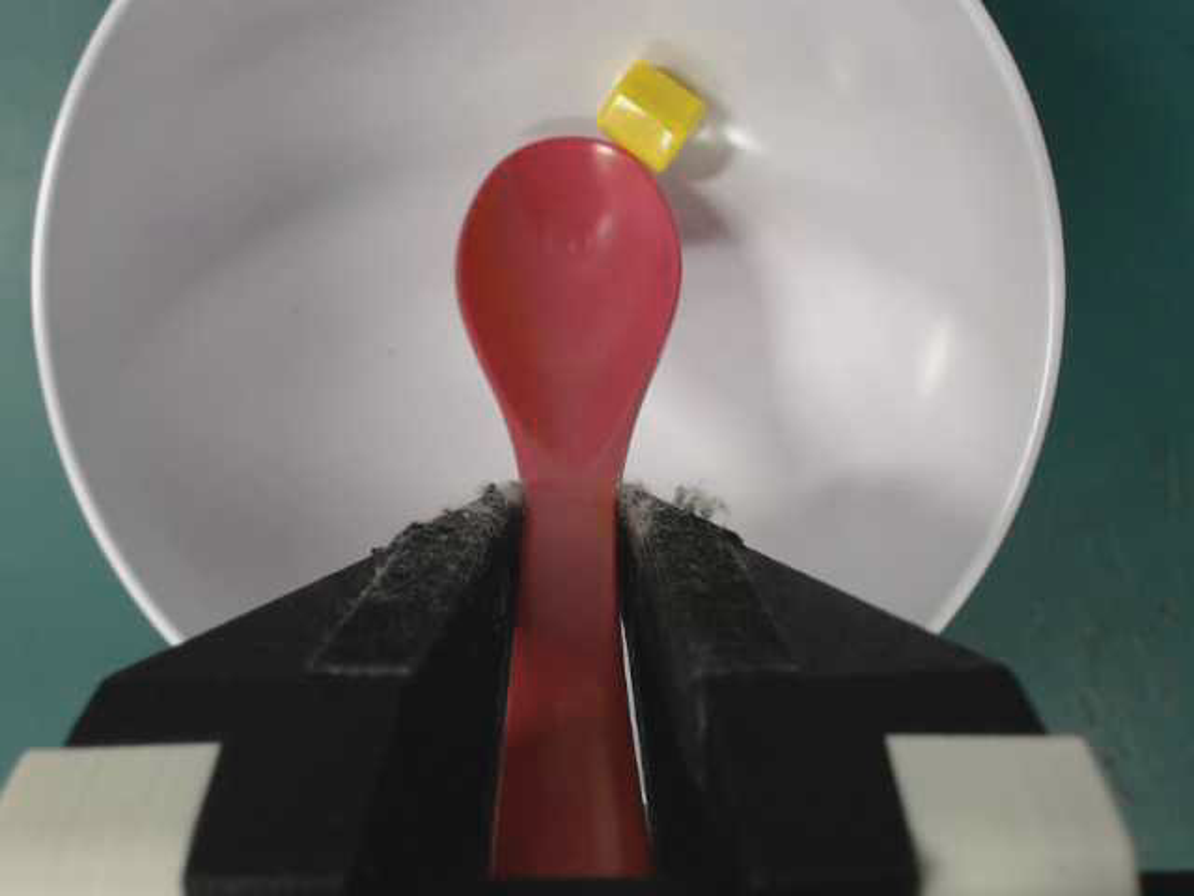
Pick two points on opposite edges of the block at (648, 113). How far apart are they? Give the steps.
True size ≈ 1.6 cm
Edges: (613, 87), (685, 140)
Apparent size = √((685 − 613)² + (140 − 87)²) = 89 px
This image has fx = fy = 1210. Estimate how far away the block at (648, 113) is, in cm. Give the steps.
Depth = focal length × true size / apparent size = 1210 × 1.6 / 89 = 21.8 cm
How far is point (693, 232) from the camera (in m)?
0.239
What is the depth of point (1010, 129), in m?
0.176
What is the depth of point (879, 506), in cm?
20.8
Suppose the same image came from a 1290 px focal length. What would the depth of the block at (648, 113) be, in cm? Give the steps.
Depth = focal length × true size / apparent size = 1290 × 1.6 / 89 = 23.2 cm
